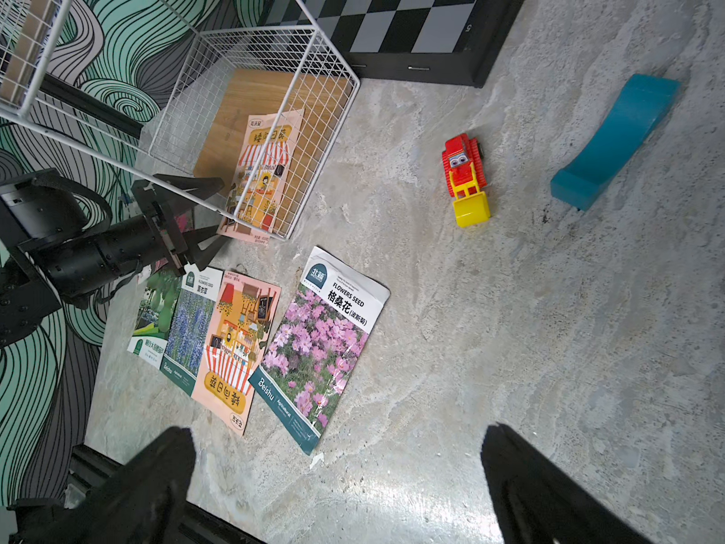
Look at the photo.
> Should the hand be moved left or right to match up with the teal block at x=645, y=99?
Right.
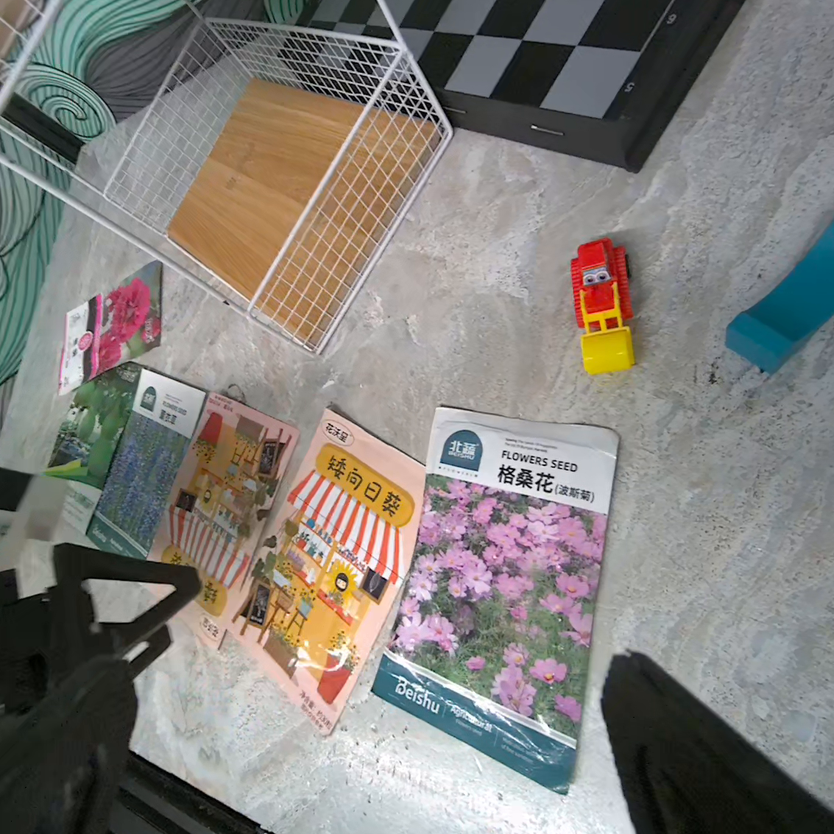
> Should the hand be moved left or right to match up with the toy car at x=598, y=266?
Right.
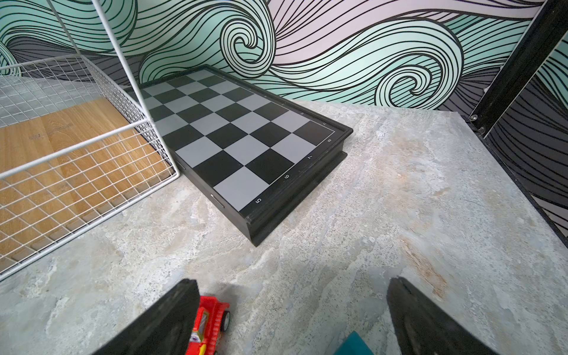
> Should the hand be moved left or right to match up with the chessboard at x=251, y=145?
Left.
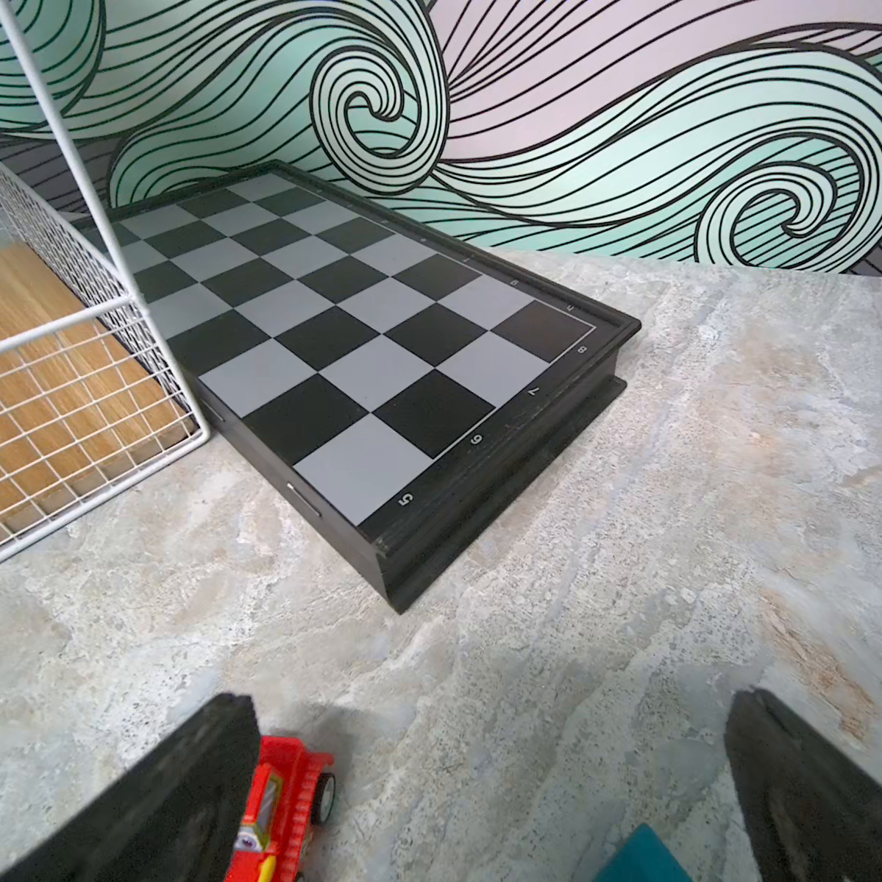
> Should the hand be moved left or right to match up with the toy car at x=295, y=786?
Left.
